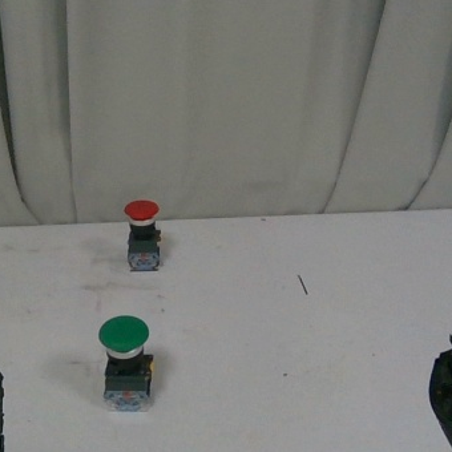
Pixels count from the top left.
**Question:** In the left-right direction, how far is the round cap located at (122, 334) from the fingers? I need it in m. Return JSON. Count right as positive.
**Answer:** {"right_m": -0.033}

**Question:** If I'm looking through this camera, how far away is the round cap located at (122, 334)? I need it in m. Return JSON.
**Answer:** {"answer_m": 0.401}

